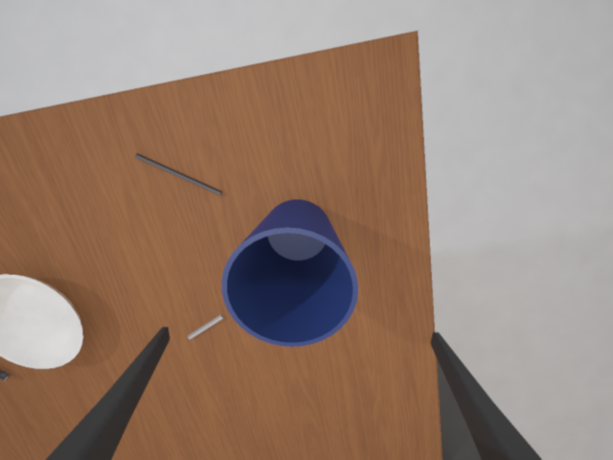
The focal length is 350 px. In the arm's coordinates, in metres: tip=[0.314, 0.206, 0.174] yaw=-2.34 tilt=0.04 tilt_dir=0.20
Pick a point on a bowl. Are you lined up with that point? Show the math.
Bowl: at (36, 324)
Going straight down, the gripper lands at: (308, 216)
Gap right in the picture ≈ -0.248 m
Gap up in the picture ≈ -0.113 m
Picture right, in the arm's axes = (cos(yaw), sin(yaw)) = (cos(-2.34), sin(-2.34)) = (-0.696, -0.718)
Picture up, in the arm's axes = (-sin(yaw), cos(yaw)) = (0.718, -0.696)
Move = gap right · picture right + gap up · picture up = -0.248 · (-0.696, -0.718) + (-0.113) · (0.718, -0.696) = (0.091, 0.257) m
New position = tip + move = (0.314, 0.206) + (0.091, 0.257) = (0.405, 0.463) m
Distance to move = √(0.091² + 0.257²) = 0.273 m
Lined up (within 0.02 m)? 0.273 ≥ 0.02, so no
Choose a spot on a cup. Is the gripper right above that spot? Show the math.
Cup: at (290, 278)
Going straight down, the gripper lands at: (308, 216)
Gap right in the picture ≈ -0.013 m
Gap up in the picture ≈ -0.042 m
Picture right, in the arm's axes = (cos(yaw), sin(yaw)) = (cos(-2.34), sin(-2.34)) = (-0.696, -0.718)
Picture up, in the arm's axes = (-sin(yaw), cos(yaw)) = (0.718, -0.696)
Move = gap right · picture right + gap up · picture up = -0.013 · (-0.696, -0.718) + (-0.042) · (0.718, -0.696) = (-0.021, 0.039) m
New position = tip + move = (0.314, 0.206) + (-0.021, 0.039) = (0.293, 0.245) m
Distance to move = √((-0.021)² + 0.039²) = 0.044 m
Lined up (within 0.02 m)? 0.044 ≥ 0.02, so no
